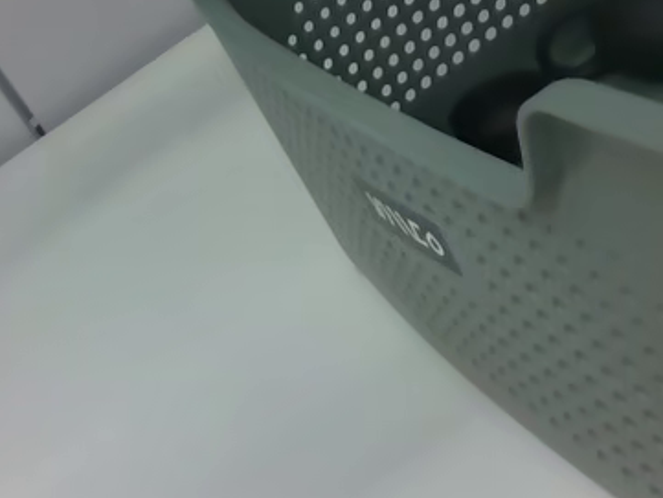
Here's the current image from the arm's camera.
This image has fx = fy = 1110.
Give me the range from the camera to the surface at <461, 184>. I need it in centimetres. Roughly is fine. 27 centimetres
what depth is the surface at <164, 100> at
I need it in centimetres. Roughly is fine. 73 centimetres
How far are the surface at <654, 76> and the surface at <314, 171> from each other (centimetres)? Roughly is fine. 18 centimetres
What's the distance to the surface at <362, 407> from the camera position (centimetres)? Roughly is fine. 45 centimetres
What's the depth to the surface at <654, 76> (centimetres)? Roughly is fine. 51 centimetres
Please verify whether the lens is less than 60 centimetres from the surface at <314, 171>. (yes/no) yes
